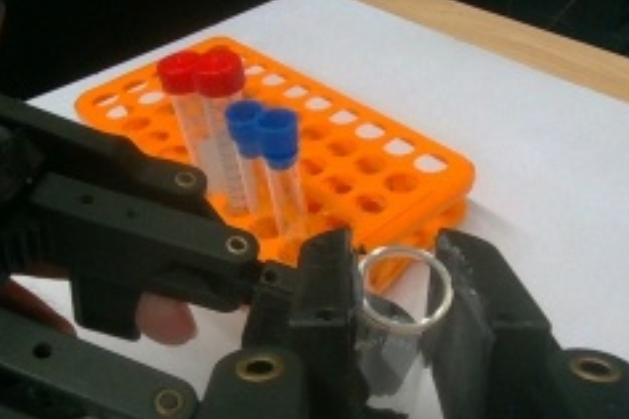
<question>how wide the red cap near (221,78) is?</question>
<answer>2.0 centimetres.</answer>
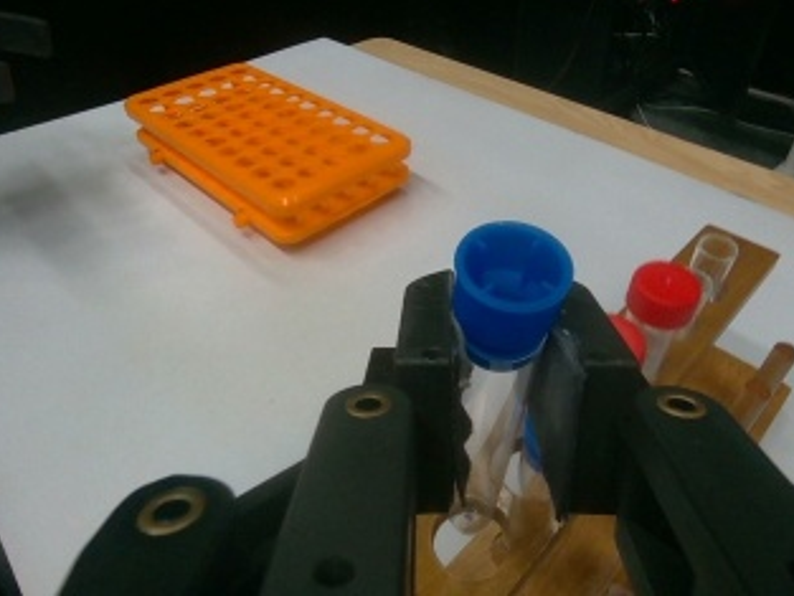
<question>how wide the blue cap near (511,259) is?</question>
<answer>1.6 centimetres.</answer>
